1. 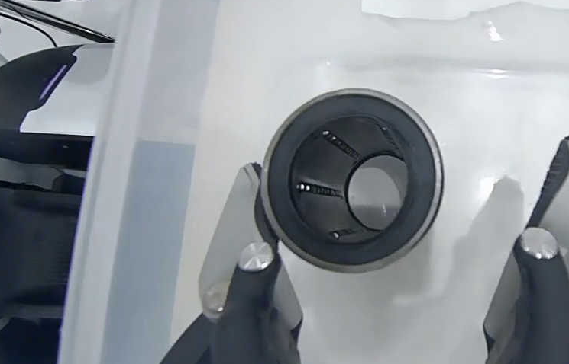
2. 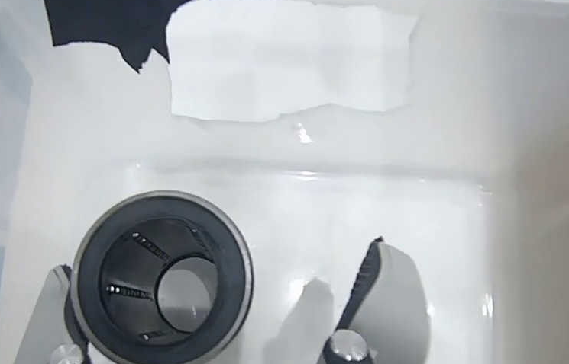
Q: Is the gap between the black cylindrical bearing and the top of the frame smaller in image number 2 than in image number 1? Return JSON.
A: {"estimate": "no"}
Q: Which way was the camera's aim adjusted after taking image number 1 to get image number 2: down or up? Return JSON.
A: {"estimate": "up"}
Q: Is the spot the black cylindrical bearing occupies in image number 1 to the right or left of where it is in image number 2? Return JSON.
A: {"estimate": "right"}
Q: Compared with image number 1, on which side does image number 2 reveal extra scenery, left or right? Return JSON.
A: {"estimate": "right"}
